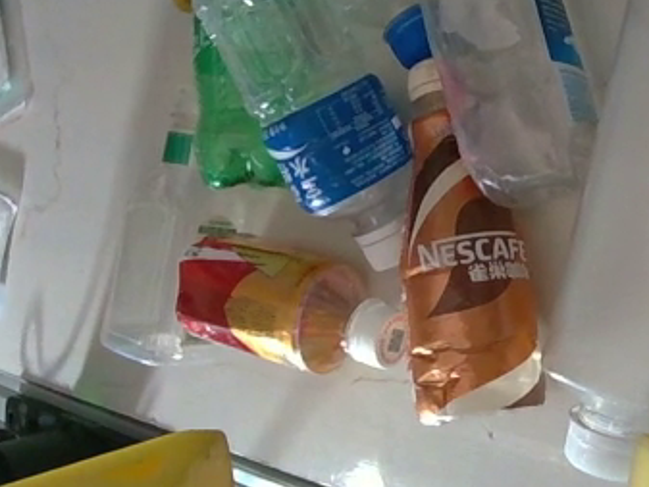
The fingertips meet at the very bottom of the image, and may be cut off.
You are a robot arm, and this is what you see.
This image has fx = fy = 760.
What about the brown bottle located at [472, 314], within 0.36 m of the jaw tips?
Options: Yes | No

Yes

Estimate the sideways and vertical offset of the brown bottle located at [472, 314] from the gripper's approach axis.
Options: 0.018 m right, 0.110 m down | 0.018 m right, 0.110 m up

0.018 m right, 0.110 m down

